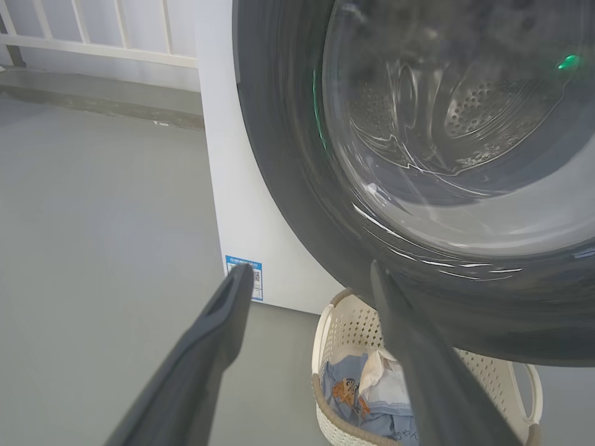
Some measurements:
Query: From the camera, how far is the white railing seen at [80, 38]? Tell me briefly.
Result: Its depth is about 114.6 centimeters.
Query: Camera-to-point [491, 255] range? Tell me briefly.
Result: The depth is 38.3 centimeters.
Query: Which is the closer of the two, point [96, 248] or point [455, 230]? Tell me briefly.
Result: It looks like point [455, 230] is nearer.
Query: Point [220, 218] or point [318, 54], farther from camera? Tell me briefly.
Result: It would be point [220, 218].
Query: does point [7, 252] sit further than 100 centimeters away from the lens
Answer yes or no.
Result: no
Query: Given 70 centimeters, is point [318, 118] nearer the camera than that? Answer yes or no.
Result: yes
